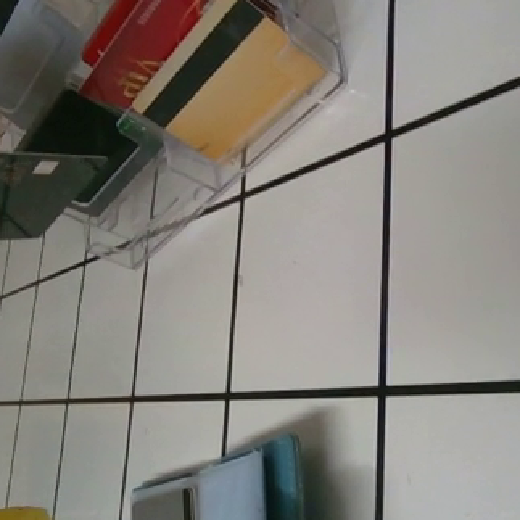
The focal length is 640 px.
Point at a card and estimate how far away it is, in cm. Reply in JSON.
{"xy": [173, 2], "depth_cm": 25.9}
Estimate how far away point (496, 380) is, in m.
0.197
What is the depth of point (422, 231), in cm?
22.9
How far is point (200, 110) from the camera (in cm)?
30.5
